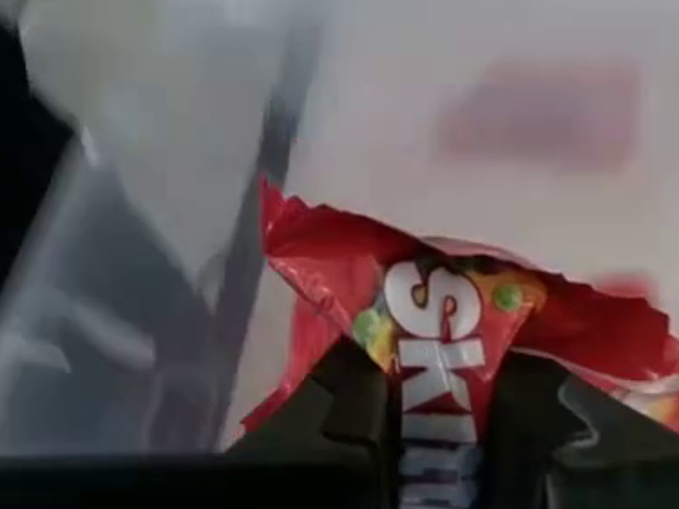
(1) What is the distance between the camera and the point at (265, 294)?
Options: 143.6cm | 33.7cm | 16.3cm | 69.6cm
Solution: 33.7cm
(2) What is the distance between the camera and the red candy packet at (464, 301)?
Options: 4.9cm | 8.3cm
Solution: 8.3cm
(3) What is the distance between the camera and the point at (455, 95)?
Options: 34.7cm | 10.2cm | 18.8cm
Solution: 34.7cm
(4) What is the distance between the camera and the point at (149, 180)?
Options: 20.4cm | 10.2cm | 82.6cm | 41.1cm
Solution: 41.1cm
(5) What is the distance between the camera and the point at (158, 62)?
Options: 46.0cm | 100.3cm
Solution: 46.0cm
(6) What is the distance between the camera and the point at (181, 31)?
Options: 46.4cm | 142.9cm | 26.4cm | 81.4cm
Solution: 46.4cm
